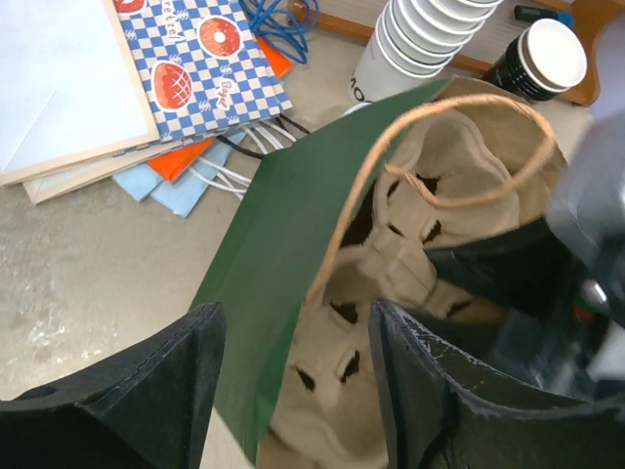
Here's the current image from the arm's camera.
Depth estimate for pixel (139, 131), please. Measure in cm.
Somewhere near 41.0 cm.
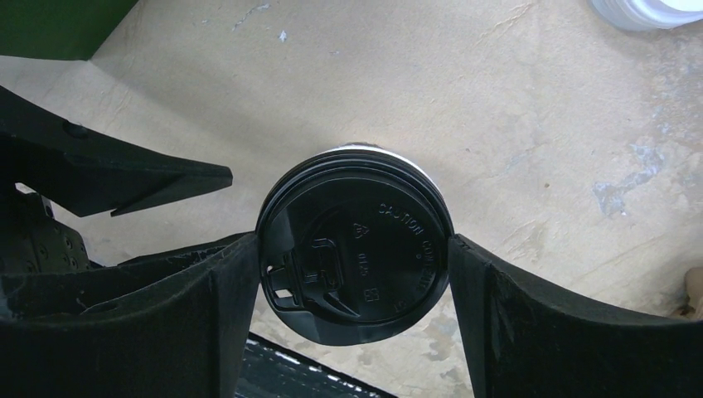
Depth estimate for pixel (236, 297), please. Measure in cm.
Somewhere near 11.7 cm.
